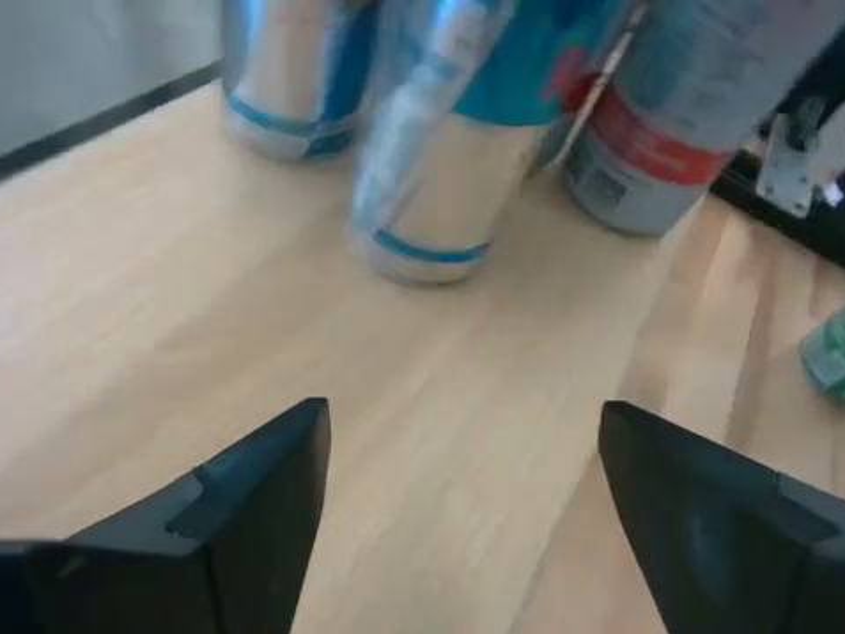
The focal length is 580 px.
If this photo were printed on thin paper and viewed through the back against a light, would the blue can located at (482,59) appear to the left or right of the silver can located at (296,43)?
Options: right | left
left
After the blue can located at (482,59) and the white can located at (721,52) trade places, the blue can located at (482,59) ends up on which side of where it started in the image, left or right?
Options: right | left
right
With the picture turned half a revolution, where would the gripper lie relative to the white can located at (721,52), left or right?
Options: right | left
right
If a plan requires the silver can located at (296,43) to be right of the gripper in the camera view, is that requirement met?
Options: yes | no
no
